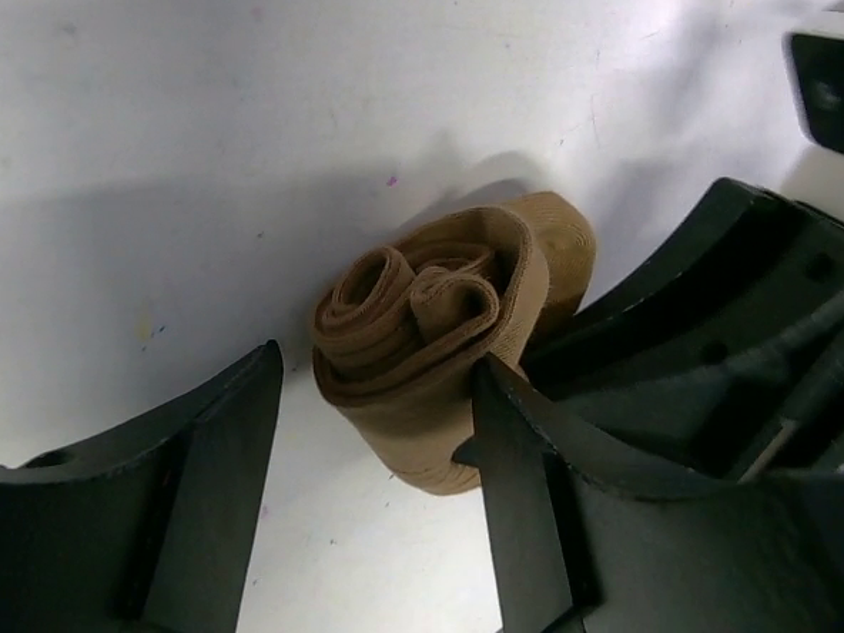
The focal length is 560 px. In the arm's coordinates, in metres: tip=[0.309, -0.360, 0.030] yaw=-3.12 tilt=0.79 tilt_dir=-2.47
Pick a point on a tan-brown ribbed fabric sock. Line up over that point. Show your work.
Tan-brown ribbed fabric sock: pixel (461, 291)
Where the gripper would land: (374, 360)
Offset right in the picture ≈ 0.015 m
Offset up in the picture ≈ 0.022 m
Picture right, in the arm's axes = (cos(yaw), sin(yaw)) = (cos(-3.12), sin(-3.12)) = (-1.000, -0.022)
Picture up, in the arm's axes = (-sin(yaw), cos(yaw)) = (0.022, -1.000)
Move = offset right × picture right + offset up × picture up = 0.015 × (-1.000, -0.022) + 0.022 × (0.022, -1.000) = (-0.015, -0.022) m
New position = tip + move = (0.309, -0.360) + (-0.015, -0.022) = (0.294, -0.382) m
Length of the move = √((-0.015)² + (-0.022)²) = 0.027 m
Lined up before moving (within 0.02 m)? 0.027 ≥ 0.02, so no
